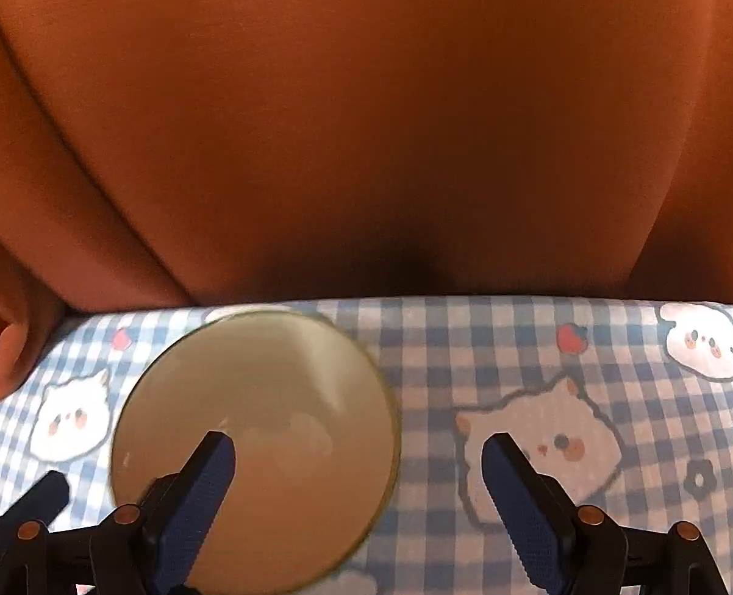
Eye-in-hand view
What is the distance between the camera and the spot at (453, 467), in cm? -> That's 18.1 centimeters.
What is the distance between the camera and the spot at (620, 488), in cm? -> That's 15.6 centimeters.
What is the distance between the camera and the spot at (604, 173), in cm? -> That's 17.1 centimeters.
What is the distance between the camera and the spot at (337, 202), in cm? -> That's 20.3 centimeters.
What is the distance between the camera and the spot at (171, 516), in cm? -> That's 6.5 centimeters.
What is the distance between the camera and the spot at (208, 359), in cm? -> That's 16.8 centimeters.
